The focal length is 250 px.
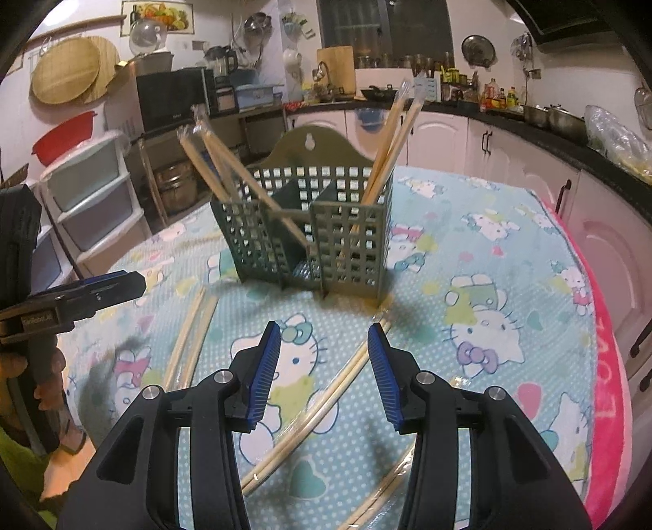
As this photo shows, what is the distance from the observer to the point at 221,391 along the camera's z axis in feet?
0.223

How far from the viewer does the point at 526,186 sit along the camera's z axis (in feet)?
1.894

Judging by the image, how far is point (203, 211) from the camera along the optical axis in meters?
0.495

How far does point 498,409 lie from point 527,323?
0.206 m

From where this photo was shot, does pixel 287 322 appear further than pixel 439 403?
Yes

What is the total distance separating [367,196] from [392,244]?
14.1 cm

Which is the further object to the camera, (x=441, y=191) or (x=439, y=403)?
(x=441, y=191)

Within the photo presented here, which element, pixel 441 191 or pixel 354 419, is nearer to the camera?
pixel 354 419

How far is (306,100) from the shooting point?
1.816 meters

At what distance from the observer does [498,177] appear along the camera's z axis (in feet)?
2.724

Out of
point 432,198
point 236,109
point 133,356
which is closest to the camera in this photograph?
point 133,356

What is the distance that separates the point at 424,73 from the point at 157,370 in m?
2.312

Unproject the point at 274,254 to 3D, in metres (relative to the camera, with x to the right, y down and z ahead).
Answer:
(-0.050, -0.014, 0.253)

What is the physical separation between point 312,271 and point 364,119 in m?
1.460

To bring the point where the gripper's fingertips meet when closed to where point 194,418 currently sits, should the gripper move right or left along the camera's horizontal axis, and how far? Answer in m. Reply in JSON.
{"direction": "left", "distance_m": 0.038}

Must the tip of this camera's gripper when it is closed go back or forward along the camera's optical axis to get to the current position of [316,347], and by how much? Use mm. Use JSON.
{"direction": "forward", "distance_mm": 82}

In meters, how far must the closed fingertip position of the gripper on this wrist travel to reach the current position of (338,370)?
0.078

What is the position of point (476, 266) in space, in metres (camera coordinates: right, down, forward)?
(0.188, -0.001, 0.268)

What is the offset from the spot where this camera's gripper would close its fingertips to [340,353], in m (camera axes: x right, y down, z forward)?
(0.012, 0.036, 0.075)

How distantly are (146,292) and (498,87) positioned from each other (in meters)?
2.137

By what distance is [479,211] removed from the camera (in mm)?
384

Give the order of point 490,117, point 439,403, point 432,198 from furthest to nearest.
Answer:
point 490,117 > point 432,198 > point 439,403

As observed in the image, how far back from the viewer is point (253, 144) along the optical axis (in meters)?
1.730

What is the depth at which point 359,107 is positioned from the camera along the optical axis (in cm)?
136.7

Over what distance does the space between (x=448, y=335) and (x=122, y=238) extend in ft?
3.237

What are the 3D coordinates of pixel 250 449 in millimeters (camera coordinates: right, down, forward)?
(-53, 131, 140)

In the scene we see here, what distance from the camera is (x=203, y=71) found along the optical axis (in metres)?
0.801
